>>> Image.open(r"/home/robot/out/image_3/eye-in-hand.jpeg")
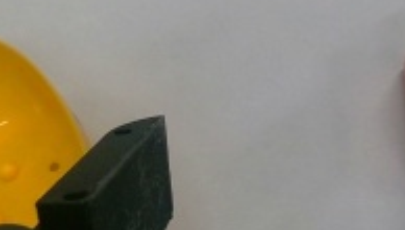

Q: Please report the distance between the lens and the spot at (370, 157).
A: 0.205 meters
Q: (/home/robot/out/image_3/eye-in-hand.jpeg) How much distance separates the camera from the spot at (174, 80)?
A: 0.237 meters
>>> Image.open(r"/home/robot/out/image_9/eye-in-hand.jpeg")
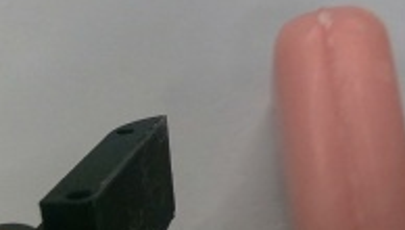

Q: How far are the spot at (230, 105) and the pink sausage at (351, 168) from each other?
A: 0.071 meters
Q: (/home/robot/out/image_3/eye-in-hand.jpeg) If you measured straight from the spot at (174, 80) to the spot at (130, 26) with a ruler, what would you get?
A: 0.042 meters
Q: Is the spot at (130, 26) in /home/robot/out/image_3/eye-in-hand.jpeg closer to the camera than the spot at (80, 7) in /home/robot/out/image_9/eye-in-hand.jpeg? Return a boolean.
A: False
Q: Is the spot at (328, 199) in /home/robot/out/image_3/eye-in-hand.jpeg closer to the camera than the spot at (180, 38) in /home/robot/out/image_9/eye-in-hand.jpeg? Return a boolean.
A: False
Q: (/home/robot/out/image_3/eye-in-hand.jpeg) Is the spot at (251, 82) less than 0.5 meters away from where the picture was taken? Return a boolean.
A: True
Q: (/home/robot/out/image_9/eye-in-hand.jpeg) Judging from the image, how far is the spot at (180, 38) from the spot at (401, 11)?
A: 0.082 meters
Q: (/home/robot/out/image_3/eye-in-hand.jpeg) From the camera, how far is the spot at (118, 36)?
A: 0.253 meters
